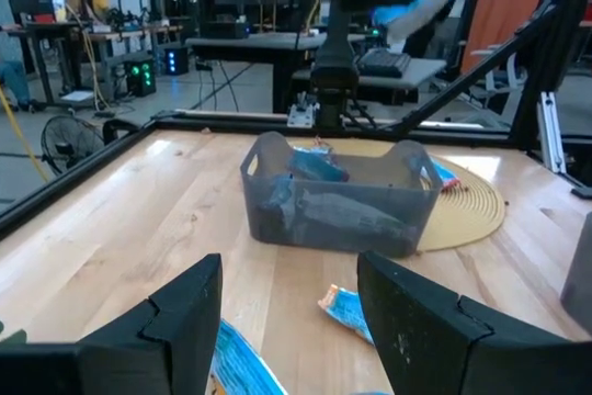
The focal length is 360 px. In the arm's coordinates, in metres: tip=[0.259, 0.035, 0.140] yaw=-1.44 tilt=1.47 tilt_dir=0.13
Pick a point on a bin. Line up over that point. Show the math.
Bin: pixel (340, 209)
Spot straight below the gripper: below the picture
Gap right in the picture ≈ 0.074 m
Gap up in the picture ≈ 0.219 m
Picture right, in the arm's axes = (cos(yaw), sin(yaw)) = (cos(-1.44), sin(-1.44)) = (0.130, -0.991)
Picture up, in the arm's axes = (-sin(yaw), cos(yaw)) = (0.991, 0.130)
Move = gap right × picture right + gap up × picture up = 0.074 × (0.130, -0.991) + 0.219 × (0.991, 0.130) = (0.227, -0.045) m
Goal = tip + move = (0.259, 0.035) + (0.227, -0.045) = (0.486, -0.010) m
Length of the move = √(0.227² + (-0.045)²) = 0.231 m
Lined up to begin with (within 0.02 m)? 0.231 ≥ 0.02, so no
